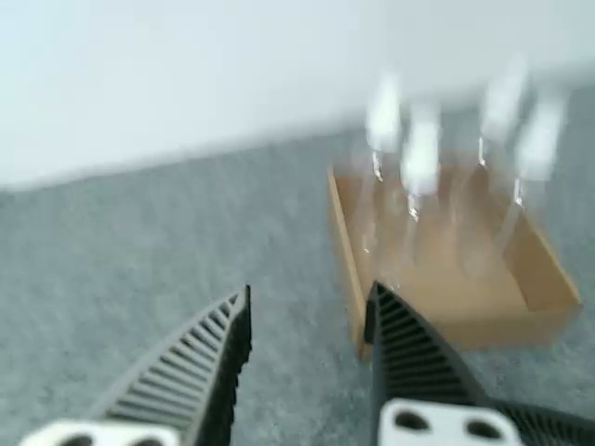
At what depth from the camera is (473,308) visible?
0.31 meters

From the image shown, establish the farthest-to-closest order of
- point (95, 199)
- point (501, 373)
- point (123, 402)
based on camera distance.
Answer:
1. point (95, 199)
2. point (501, 373)
3. point (123, 402)

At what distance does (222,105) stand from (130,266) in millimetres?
199

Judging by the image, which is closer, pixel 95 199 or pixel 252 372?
pixel 252 372

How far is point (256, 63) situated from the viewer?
0.42 meters

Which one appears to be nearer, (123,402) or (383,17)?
(123,402)

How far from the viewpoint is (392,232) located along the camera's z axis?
358 mm

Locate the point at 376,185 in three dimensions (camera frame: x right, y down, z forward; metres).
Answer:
(0.069, -0.036, 0.364)

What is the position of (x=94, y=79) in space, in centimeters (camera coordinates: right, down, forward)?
(-19.1, -14.0, 39.8)

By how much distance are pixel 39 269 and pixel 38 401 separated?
117mm

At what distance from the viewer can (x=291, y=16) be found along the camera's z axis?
39.3 centimetres

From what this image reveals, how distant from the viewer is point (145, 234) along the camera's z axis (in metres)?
0.37

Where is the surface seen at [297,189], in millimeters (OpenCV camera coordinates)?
(1, -36, 396)

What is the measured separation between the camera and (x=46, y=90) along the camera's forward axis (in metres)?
0.40

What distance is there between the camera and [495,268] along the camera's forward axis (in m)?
0.33

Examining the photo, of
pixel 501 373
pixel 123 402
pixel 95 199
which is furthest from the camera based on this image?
pixel 95 199

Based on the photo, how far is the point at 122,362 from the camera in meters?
0.30

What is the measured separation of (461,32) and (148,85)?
0.33 metres

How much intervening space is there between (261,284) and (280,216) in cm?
7.4

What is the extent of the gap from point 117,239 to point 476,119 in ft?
1.24

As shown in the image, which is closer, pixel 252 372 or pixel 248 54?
pixel 252 372

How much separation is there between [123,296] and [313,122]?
27.1 cm

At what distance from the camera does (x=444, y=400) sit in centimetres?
8.0
